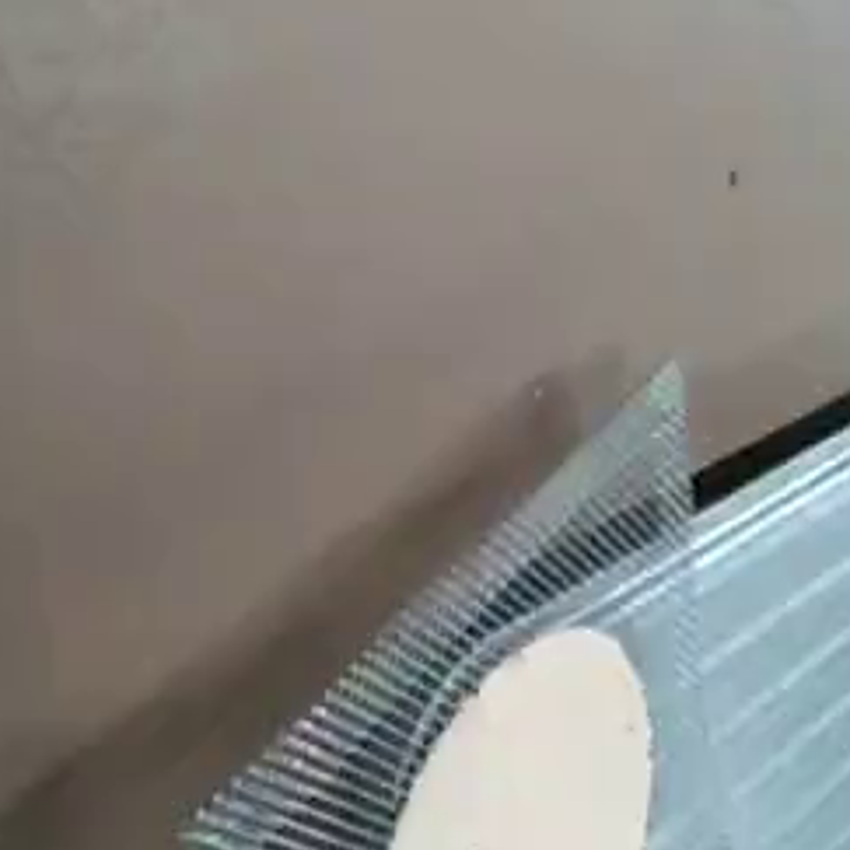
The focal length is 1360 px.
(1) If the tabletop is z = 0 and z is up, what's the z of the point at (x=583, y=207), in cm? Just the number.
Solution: 0.0
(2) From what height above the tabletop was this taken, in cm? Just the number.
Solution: 13.7
